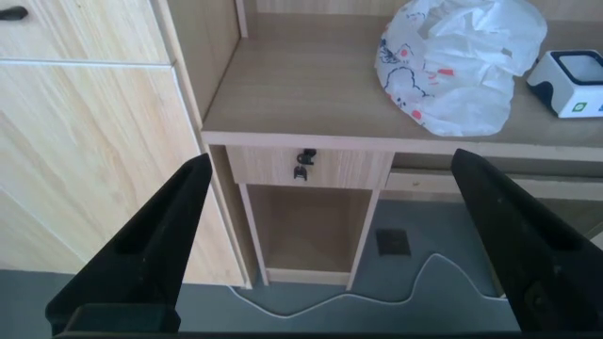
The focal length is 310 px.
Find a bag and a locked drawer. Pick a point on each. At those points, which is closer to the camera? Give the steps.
Bag: at (459, 43), depth ≈ 39.2 cm
Locked drawer: at (335, 169), depth ≈ 53.5 cm
Comparison: 39.2 < 53.5
Closer: bag
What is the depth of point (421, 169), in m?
0.55
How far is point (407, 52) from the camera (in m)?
0.48
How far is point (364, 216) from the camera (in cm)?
68.8
